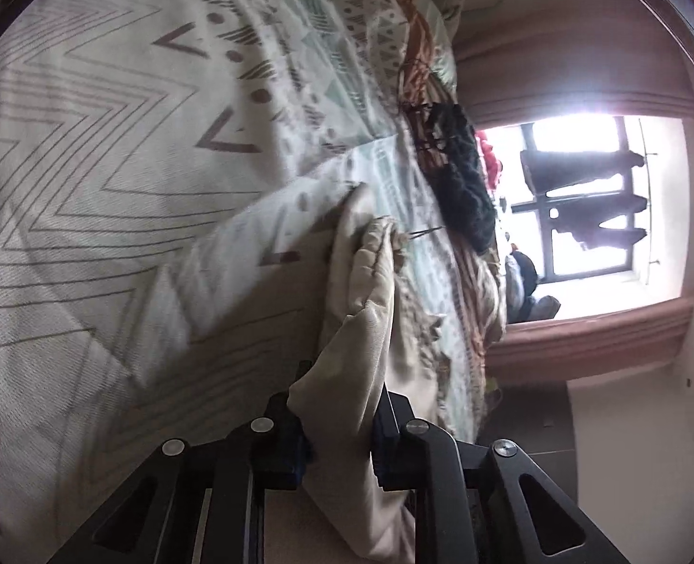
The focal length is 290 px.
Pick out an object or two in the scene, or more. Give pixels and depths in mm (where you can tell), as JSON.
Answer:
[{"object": "beige garment", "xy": [364, 324]}, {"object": "bright window", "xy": [589, 259]}, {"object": "zigzag bedspread", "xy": [97, 177], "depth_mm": 80}]

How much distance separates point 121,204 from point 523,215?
2.81 m

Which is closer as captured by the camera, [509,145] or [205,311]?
[205,311]

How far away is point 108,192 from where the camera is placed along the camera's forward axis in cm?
8.5

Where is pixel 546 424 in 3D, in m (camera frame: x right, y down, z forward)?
(1.474, 1.016, 1.593)

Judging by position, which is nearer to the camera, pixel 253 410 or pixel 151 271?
pixel 151 271

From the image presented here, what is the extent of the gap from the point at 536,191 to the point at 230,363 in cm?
217.5

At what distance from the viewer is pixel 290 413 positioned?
0.09m

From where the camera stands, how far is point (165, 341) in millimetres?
100

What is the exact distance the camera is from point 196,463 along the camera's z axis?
2.46 inches

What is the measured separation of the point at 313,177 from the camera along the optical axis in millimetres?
223

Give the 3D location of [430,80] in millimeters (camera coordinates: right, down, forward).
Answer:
(275, -656, 761)

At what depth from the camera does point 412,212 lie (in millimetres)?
544

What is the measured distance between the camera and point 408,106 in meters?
0.70

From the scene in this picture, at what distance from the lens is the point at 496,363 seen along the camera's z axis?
181.1cm

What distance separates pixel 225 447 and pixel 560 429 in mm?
2360

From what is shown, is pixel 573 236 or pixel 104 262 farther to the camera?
pixel 573 236

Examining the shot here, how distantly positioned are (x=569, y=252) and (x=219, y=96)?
3.02 meters
